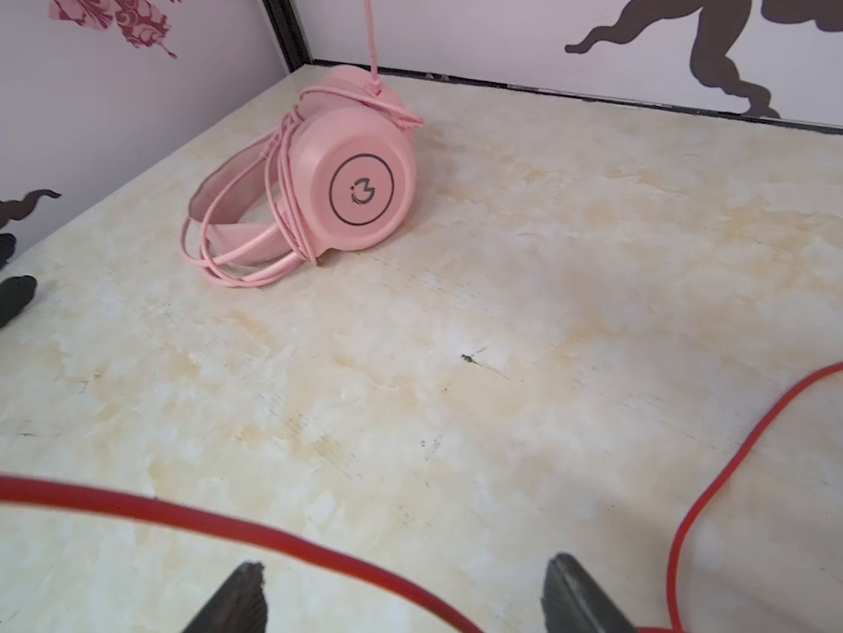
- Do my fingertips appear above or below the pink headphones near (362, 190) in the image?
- below
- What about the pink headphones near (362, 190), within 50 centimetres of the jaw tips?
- yes
